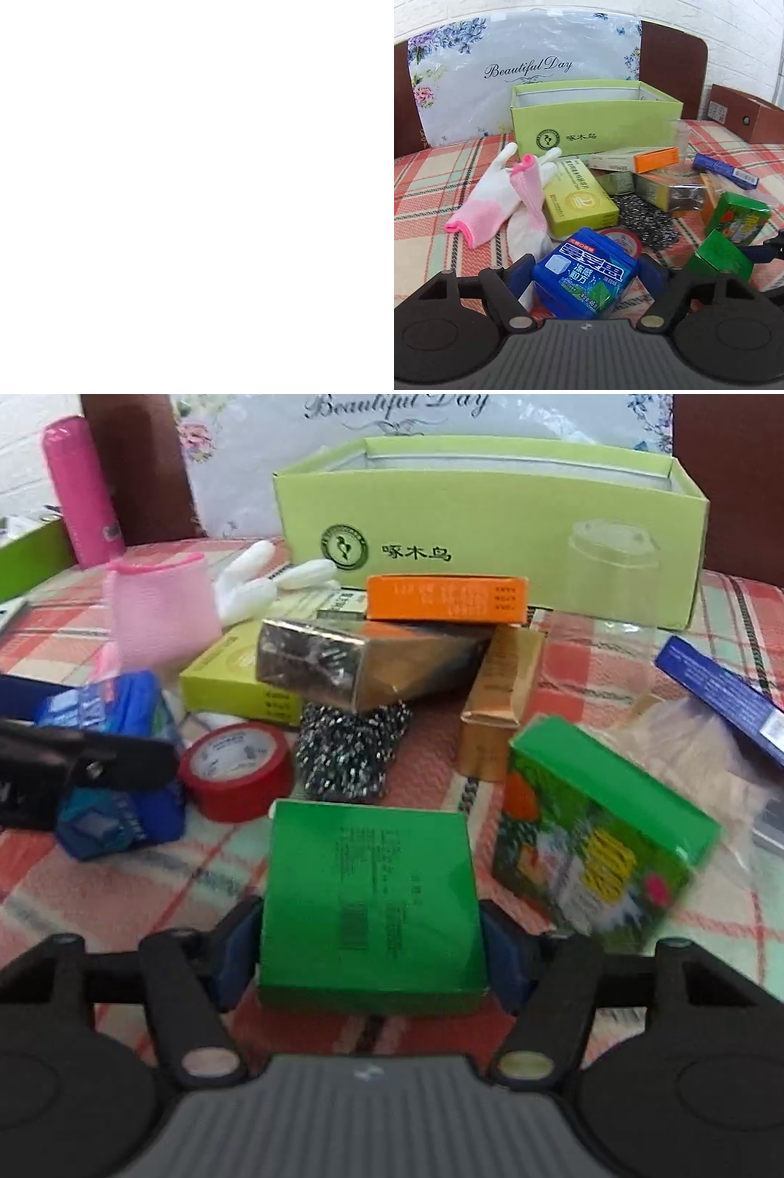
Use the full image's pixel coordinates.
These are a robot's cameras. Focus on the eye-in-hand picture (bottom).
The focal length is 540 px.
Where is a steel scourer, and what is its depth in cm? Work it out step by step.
Position in the image: (352, 750)
Opposite edges: (295, 750), (396, 754)
Span in pixels = √((396 − 295)² + (754 − 750)²) = 101 px
True span ≈ 3.9 cm
Distance from the camera = focal length × true span / span in pixels = 540 × 3.9 / 101 = 20.9 cm
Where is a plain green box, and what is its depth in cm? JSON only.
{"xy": [369, 901], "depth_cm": 12.9}
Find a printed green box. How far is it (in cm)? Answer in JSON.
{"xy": [604, 836], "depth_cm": 12.9}
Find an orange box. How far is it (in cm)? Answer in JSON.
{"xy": [450, 598], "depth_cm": 20.9}
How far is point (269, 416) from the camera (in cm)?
43.8
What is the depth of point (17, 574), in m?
0.513
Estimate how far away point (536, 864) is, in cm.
15.7
